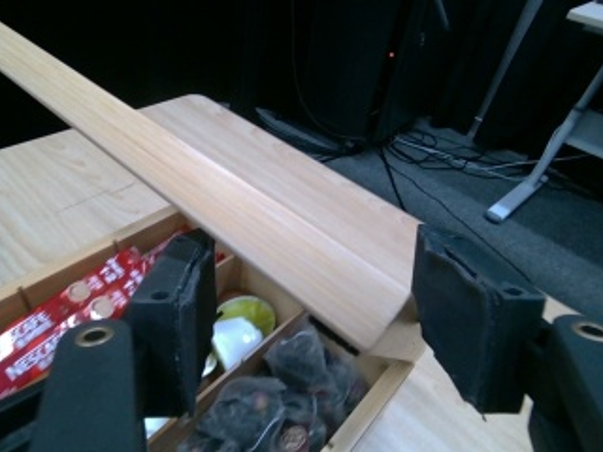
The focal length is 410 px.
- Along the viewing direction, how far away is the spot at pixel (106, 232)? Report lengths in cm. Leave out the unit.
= 40.9
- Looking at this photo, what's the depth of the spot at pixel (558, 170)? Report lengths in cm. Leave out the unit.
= 191.4
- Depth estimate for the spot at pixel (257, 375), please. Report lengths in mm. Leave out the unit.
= 250
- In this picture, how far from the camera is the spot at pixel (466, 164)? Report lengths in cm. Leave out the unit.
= 191.5
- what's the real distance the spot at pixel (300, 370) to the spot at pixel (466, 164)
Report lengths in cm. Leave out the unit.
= 186.2
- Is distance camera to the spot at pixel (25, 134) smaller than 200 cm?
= yes
